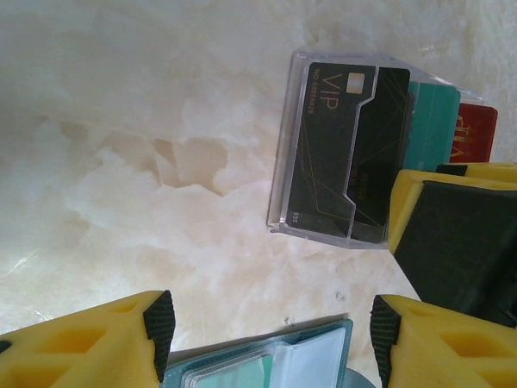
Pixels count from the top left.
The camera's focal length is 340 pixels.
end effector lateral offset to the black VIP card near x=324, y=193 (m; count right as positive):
+0.028
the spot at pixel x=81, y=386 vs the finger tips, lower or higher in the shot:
lower
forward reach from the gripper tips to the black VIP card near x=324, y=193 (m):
0.097
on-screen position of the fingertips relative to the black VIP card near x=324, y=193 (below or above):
below
